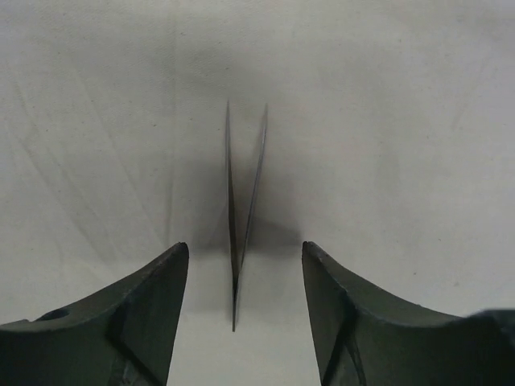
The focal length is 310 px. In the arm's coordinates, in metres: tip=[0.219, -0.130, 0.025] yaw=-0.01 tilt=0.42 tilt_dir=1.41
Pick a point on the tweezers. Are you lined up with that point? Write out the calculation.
Tweezers: pixel (236, 257)
Going straight down, the gripper lands at: (244, 230)
Gap right in the picture ≈ -0.004 m
Gap up in the picture ≈ -0.017 m
Picture right, in the arm's axes = (cos(yaw), sin(yaw)) = (cos(-0.01), sin(-0.01)) = (1.000, -0.010)
Picture up, in the arm's axes = (-sin(yaw), cos(yaw)) = (0.010, 1.000)
Move = gap right × picture right + gap up × picture up = -0.004 × (1.000, -0.010) + (-0.017) × (0.010, 1.000) = (-0.004, -0.017) m
Goal = tip + move = (0.219, -0.130) + (-0.004, -0.017) = (0.215, -0.147) m
Length of the move = √((-0.004)² + (-0.017)²) = 0.017 m
Lined up (within 0.02 m)? 0.017 < 0.02, so yes
